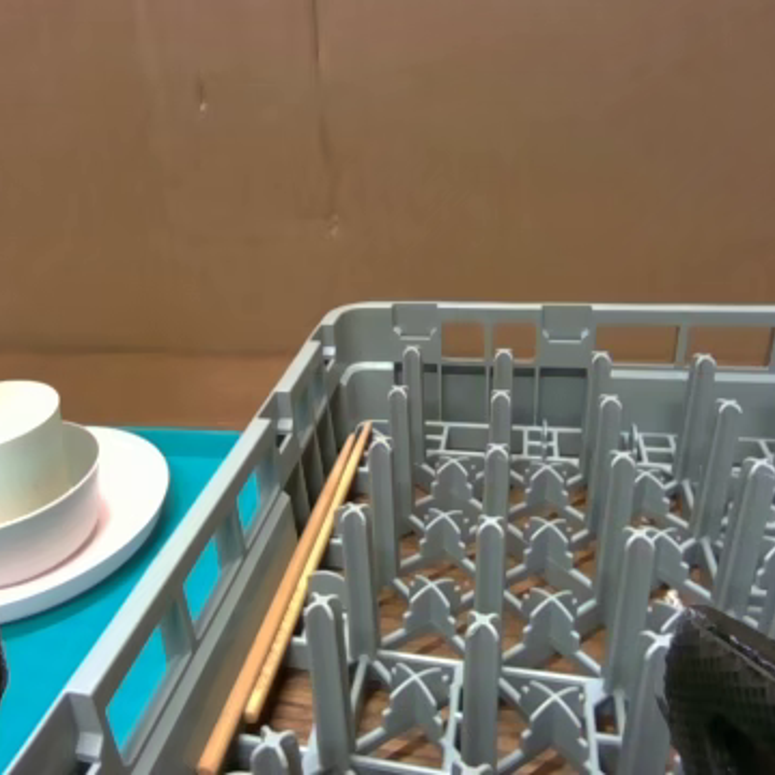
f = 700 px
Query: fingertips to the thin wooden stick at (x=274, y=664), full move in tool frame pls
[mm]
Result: 25 mm to the left, 158 mm down, 147 mm forward.
